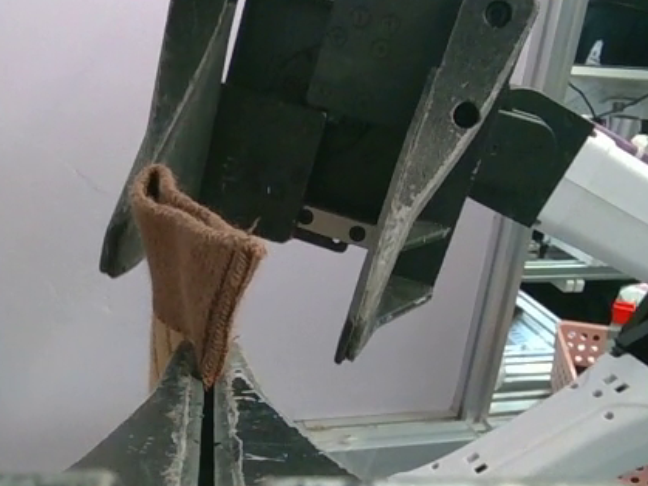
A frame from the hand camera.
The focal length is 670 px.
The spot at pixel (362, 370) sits 78.2 cm from the camera.
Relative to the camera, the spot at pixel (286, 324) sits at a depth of 73.2 cm.
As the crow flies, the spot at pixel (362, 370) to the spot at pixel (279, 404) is 10.5 cm.
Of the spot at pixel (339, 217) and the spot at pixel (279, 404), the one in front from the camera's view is the spot at pixel (339, 217).
